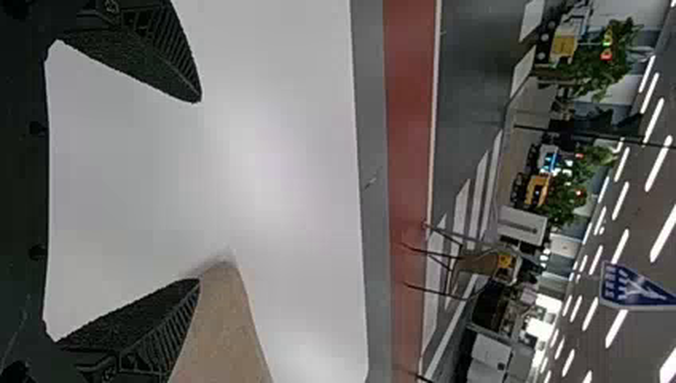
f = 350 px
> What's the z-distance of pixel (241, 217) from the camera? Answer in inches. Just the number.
14.5
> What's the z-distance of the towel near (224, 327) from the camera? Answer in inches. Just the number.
14.0
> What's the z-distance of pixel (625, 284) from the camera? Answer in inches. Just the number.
104.3
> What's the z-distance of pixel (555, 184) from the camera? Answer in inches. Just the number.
389.8
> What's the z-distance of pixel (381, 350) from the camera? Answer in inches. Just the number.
139.9
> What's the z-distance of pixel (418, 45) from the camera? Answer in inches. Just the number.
100.7
